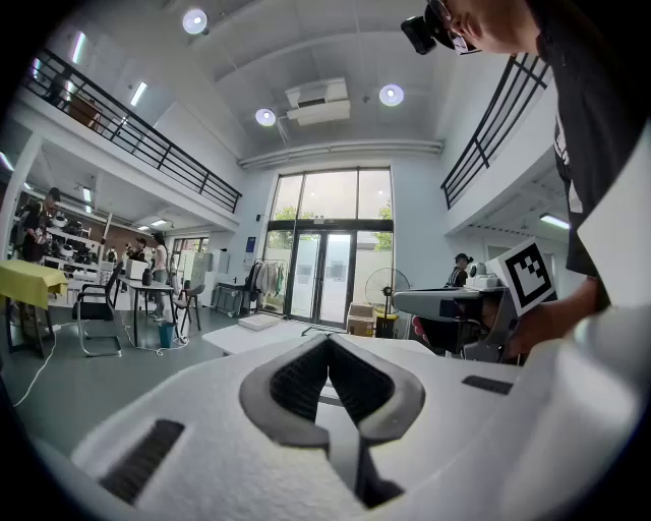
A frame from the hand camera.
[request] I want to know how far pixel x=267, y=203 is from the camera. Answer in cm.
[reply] Close to 428.8 cm.
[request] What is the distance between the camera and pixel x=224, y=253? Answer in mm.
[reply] About 4082 mm.
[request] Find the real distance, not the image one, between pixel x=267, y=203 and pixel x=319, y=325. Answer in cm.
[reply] Approximately 376.5 cm.
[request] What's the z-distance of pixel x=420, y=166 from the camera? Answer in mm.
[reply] About 3520 mm.
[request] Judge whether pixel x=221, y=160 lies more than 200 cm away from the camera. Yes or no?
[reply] yes
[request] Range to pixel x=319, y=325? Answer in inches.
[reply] Close to 145.0 in.
